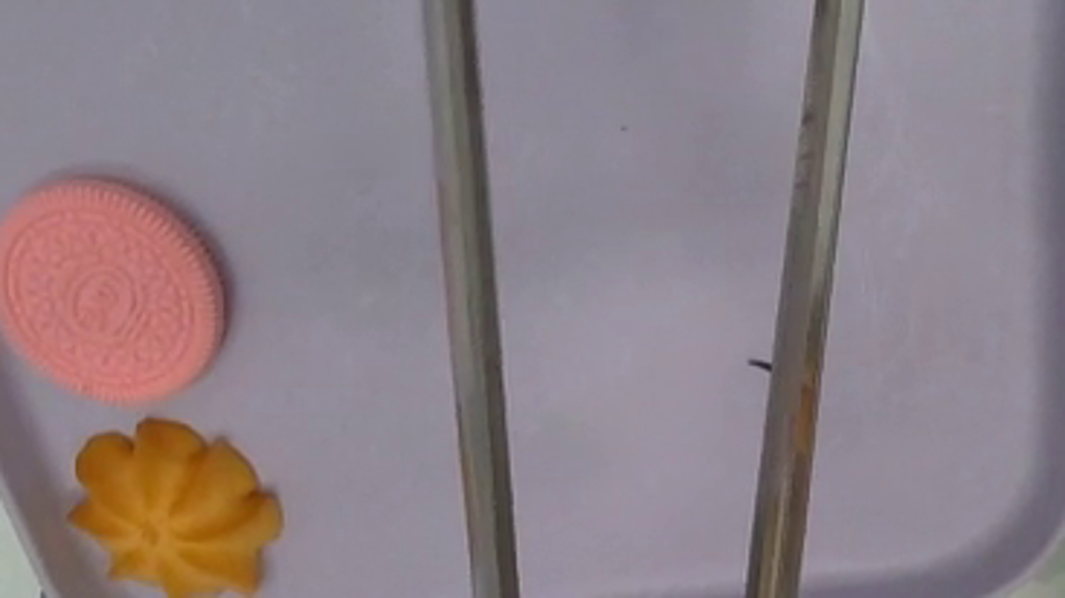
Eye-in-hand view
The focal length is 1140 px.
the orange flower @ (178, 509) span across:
40 millimeters
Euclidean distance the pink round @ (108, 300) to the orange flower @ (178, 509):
45 millimeters
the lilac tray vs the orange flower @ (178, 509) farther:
the orange flower
